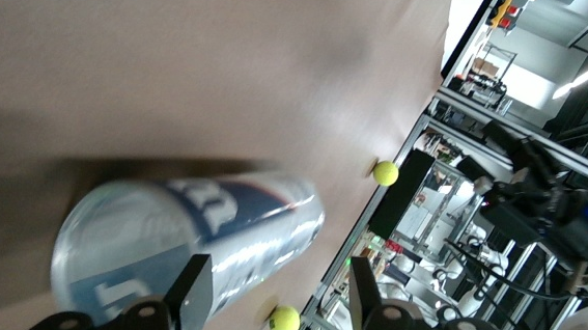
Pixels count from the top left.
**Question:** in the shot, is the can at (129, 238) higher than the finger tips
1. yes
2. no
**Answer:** 1. yes

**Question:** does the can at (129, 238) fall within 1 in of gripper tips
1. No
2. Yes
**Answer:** 1. No

